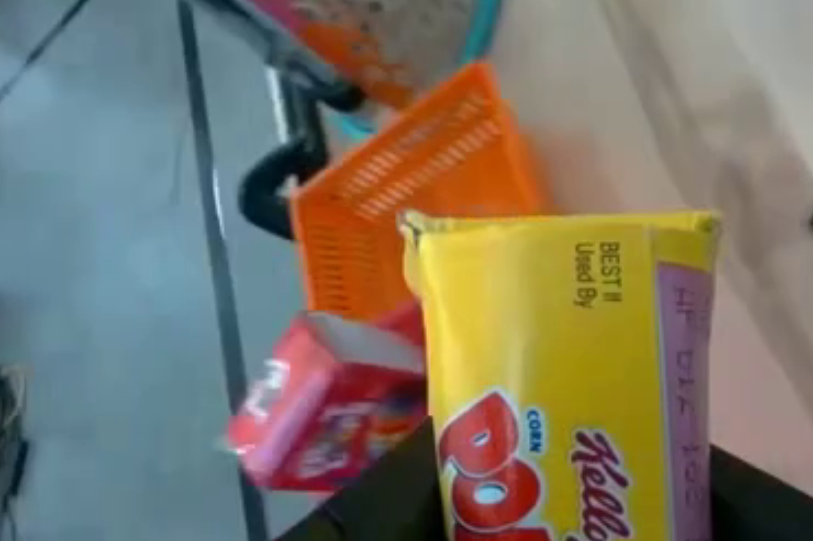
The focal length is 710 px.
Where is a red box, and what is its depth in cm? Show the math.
Location: (335, 405)
Edge pixels: (284, 489), (379, 331)
Size in pixels = sqrt((379 - 284)**2 + (489 - 331)**2) = 184 px
True size ~ 8.4 cm
Depth = focal length * true size / size in pixels = 710 * 8.4 / 184 = 32.4 cm
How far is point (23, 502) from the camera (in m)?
2.361
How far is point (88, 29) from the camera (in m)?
2.706
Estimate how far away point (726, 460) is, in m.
0.090
